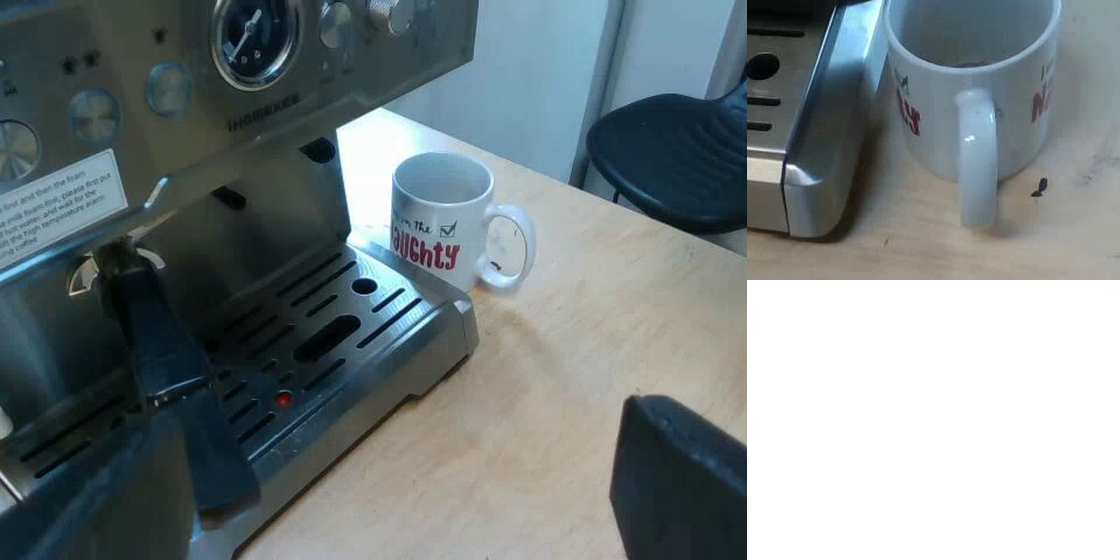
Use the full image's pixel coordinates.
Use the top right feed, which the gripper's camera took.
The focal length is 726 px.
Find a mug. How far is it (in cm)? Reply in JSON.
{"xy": [974, 71], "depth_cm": 31.4}
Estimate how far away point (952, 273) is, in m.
0.37
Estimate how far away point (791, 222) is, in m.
0.36
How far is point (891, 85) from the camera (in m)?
0.44
